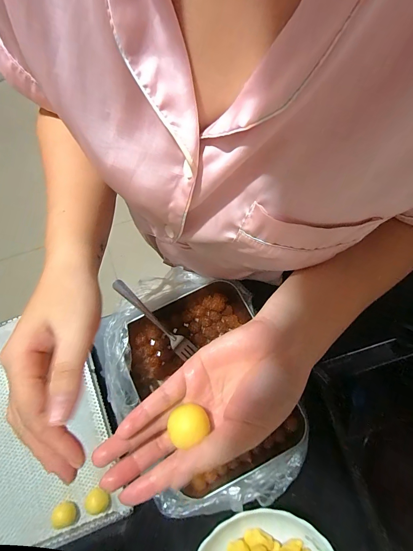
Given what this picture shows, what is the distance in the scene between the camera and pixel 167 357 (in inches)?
18.21

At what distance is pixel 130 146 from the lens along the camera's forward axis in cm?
20.6

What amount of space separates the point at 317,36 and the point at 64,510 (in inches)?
21.61

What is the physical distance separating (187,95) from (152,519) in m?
0.584

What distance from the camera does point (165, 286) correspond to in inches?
18.32

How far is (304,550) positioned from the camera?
0.384m

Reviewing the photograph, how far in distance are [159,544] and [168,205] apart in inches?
20.18

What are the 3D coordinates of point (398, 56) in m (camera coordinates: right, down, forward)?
(0.084, -0.096, 0.132)

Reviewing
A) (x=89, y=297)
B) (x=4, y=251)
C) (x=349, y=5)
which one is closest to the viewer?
(x=349, y=5)

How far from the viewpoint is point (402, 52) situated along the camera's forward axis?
130 mm

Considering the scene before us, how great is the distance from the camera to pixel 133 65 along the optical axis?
170 millimetres

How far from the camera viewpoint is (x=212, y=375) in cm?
22.1

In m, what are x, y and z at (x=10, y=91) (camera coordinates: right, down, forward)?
(-0.995, -0.935, 1.522)

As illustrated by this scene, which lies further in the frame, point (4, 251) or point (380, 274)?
point (4, 251)

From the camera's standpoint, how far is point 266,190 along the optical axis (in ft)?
0.638

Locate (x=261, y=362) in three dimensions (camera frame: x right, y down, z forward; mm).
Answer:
(38, 59, 204)

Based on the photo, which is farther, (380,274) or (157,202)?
(380,274)

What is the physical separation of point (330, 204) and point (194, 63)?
0.113m

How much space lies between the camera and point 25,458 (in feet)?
1.420

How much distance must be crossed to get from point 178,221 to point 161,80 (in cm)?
9.8

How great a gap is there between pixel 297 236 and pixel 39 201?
166.5 cm

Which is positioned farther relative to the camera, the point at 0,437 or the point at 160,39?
the point at 0,437

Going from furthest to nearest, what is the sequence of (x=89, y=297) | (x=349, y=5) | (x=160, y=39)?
1. (x=89, y=297)
2. (x=160, y=39)
3. (x=349, y=5)
